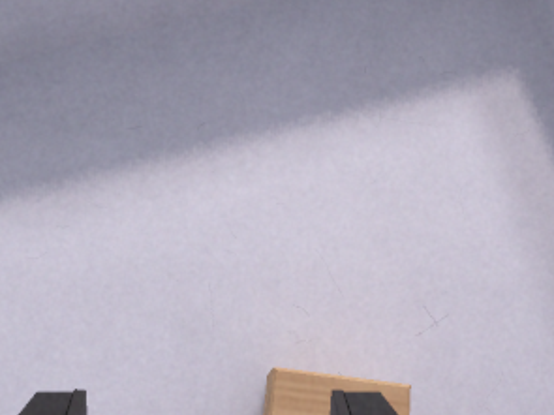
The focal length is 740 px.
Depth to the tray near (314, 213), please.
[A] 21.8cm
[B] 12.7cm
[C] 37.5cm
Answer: A
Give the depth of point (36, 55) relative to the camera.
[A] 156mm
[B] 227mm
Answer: B
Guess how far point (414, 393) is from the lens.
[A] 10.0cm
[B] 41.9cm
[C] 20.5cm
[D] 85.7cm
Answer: C
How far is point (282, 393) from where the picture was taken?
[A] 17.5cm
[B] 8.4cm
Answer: A
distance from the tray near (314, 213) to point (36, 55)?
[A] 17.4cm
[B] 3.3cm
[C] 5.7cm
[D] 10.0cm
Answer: D
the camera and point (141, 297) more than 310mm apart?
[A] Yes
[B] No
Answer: B
